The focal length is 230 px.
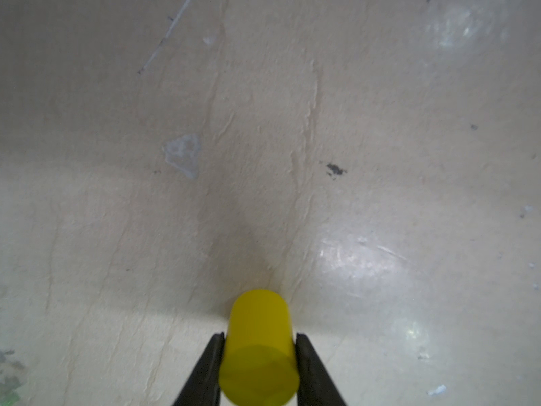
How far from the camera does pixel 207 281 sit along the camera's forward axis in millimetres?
109

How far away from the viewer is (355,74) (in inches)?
3.44

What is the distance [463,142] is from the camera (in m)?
0.094

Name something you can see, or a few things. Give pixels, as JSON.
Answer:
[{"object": "yellow cylinder", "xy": [259, 316]}]

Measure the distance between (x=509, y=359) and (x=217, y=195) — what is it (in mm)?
161

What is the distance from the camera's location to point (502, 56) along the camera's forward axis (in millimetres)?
87

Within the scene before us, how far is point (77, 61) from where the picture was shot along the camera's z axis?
85mm

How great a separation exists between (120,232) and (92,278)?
2.9cm

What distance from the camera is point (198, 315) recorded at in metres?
0.114

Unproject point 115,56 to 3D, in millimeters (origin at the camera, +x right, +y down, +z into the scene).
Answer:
(-61, -54, 85)

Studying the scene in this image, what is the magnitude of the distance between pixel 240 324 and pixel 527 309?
0.436ft

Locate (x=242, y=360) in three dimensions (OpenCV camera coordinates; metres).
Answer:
(-0.010, 0.052, 0.081)

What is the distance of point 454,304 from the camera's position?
0.368 feet

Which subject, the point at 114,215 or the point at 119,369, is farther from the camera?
the point at 119,369

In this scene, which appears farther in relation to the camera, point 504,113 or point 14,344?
point 14,344

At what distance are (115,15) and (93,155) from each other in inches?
2.04

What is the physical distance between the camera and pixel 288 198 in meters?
0.099
